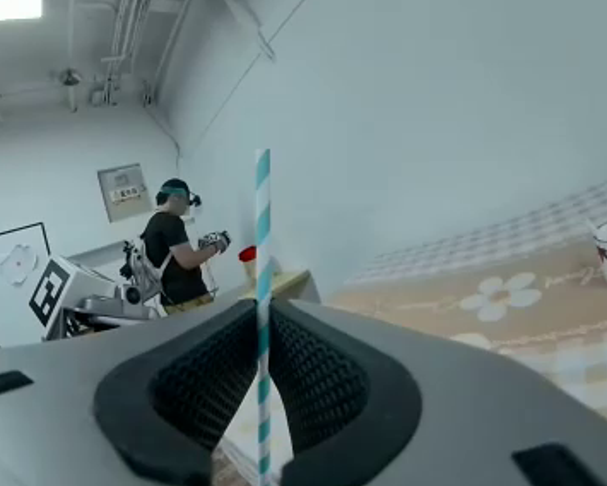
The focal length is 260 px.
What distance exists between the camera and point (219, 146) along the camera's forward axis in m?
1.897

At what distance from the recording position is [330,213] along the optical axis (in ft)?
4.742

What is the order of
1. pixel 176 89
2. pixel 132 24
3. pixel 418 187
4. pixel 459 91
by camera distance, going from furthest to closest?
pixel 176 89
pixel 132 24
pixel 418 187
pixel 459 91

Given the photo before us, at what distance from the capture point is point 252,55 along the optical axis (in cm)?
130.3

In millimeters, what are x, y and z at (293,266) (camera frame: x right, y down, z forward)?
(-71, 164, 1859)

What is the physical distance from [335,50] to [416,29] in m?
0.393

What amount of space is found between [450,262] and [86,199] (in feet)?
8.913

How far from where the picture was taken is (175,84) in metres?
1.994

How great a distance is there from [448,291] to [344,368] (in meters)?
0.693

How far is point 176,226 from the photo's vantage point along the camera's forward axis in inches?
56.78

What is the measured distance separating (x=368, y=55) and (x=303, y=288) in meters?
1.491

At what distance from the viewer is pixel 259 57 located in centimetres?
127.9

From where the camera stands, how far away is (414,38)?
782mm

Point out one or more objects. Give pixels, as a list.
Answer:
- thin paper straw (262, 235)

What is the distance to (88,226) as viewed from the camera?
1.890m

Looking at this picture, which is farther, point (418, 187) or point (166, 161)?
point (166, 161)

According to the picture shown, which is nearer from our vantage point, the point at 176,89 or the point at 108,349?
the point at 108,349

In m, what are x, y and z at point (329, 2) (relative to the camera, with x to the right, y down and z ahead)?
(0.166, -1.107, 0.884)
